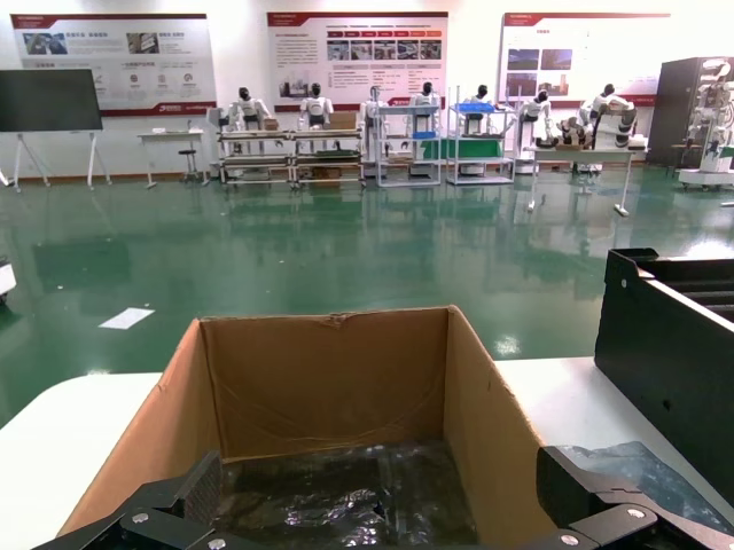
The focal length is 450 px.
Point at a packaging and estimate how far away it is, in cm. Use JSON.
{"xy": [256, 386], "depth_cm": 43.8}
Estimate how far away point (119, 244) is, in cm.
394.6
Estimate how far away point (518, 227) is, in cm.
416.1
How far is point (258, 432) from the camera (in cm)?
45.5
